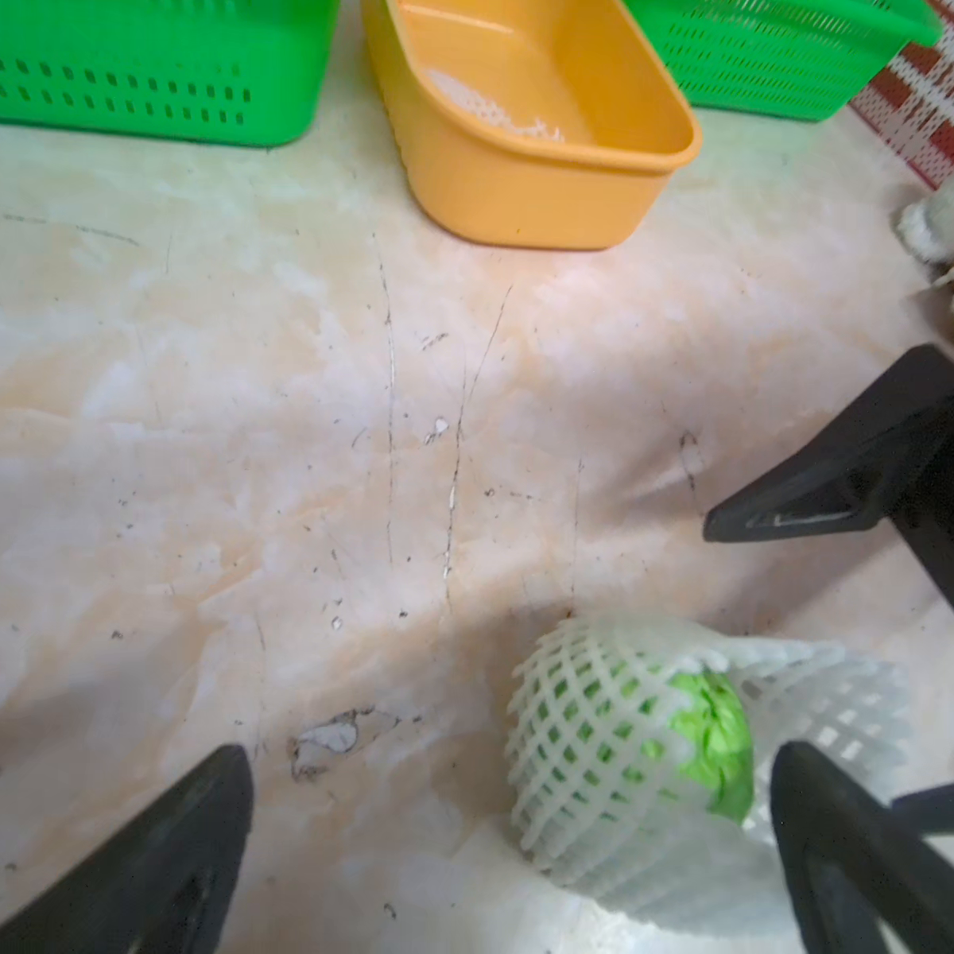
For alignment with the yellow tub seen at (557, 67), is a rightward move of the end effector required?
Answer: yep
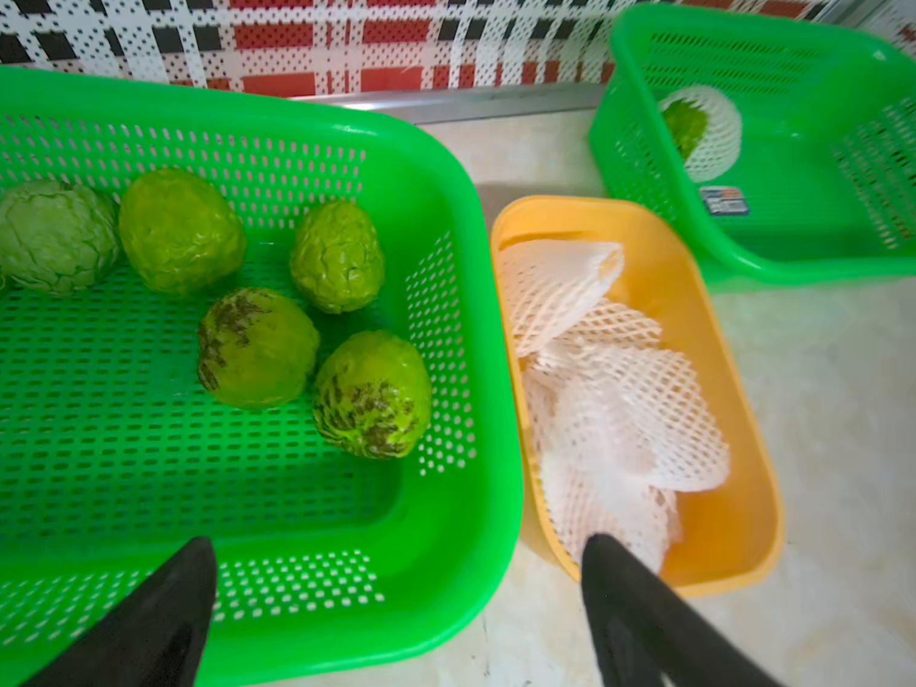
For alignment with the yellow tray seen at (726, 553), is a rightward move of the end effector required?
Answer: yep
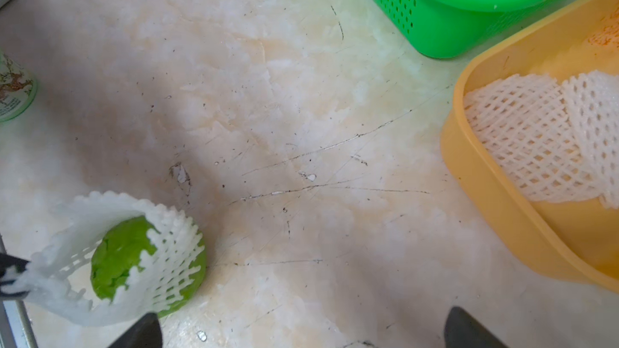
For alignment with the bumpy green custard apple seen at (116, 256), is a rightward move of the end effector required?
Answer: nope
